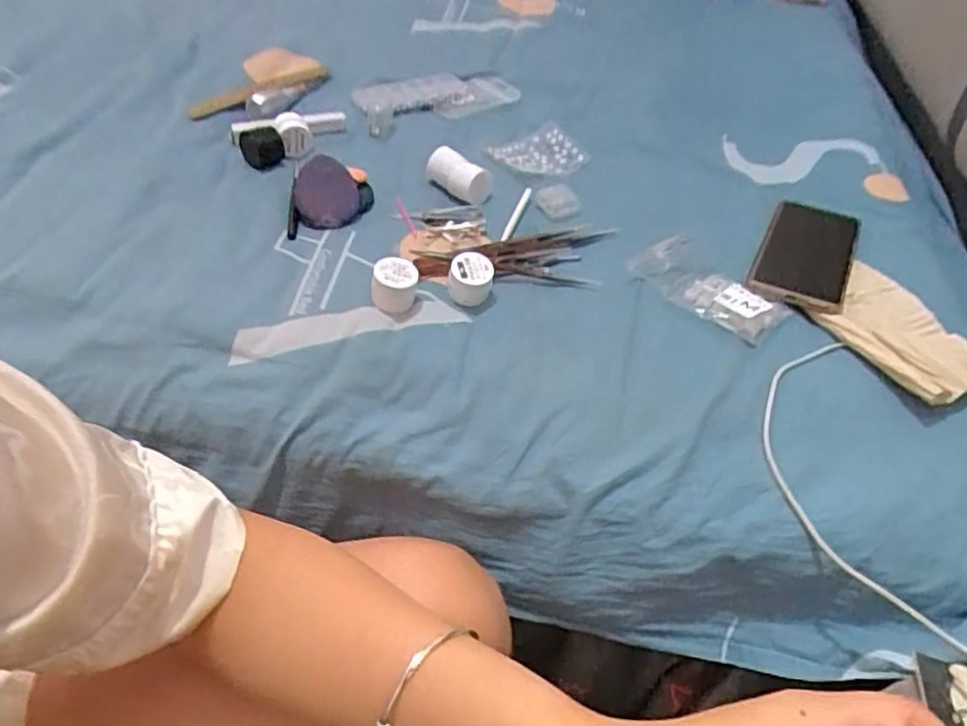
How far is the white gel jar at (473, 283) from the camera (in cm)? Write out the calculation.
Endpoints: (469, 251), (469, 308)
Actual size ~ 4.5 cm
Size in the image = 308 - 251 = 57 px
Focal length ~ 660 px
Depth = focal length * actual size / size in the image = 660 * 4.5 / 57 = 52.1 cm
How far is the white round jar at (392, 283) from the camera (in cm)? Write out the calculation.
Endpoints: (395, 256), (395, 317)
Actual size ~ 4.7 cm
Size in the image = 317 - 256 = 61 px
Depth = focal length * actual size / size in the image = 660 * 4.7 / 61 = 50.9 cm
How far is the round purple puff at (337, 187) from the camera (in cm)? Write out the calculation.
Endpoints: (292, 192), (373, 192)
Actual size ~ 7.2 cm
Size in the image = 373 - 292 = 81 px
Depth = focal length * actual size / size in the image = 660 * 7.2 / 81 = 58.7 cm
